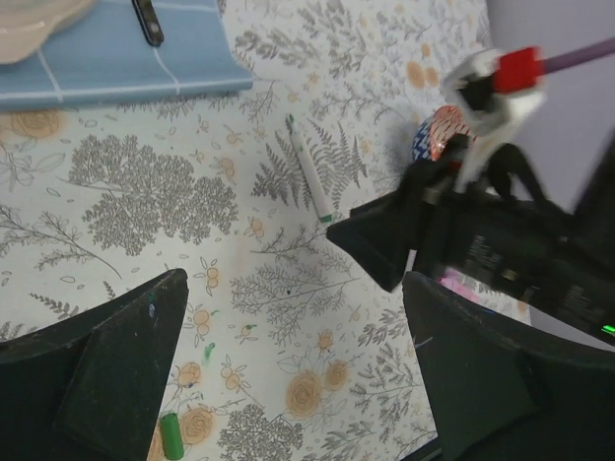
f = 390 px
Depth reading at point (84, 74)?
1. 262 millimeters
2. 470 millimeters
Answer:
1.
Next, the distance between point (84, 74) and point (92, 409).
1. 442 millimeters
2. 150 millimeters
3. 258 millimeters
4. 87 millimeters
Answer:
3.
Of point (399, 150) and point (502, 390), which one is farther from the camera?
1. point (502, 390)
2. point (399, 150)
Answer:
2.
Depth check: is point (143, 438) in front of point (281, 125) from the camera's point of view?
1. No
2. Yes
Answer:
2.
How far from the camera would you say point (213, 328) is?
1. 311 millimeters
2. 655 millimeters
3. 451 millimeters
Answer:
1.
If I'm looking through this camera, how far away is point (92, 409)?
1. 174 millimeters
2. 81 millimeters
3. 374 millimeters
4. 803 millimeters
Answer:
2.
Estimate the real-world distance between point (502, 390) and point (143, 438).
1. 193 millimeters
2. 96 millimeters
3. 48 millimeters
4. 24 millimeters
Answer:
2.
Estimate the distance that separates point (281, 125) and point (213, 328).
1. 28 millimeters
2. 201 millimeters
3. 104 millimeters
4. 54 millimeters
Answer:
2.
